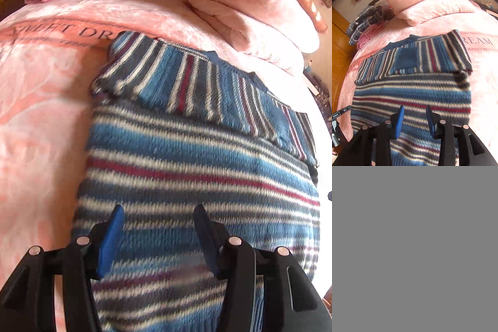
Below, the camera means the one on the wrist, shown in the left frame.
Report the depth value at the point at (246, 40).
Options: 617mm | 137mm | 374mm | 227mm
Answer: 374mm
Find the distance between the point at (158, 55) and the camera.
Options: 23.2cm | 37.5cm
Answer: 23.2cm
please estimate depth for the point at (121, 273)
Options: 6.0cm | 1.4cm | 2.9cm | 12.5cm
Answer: 12.5cm
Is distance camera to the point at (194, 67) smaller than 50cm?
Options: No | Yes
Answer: Yes
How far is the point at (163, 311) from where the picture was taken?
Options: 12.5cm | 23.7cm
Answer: 12.5cm
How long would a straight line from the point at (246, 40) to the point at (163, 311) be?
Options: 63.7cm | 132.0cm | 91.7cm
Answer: 63.7cm
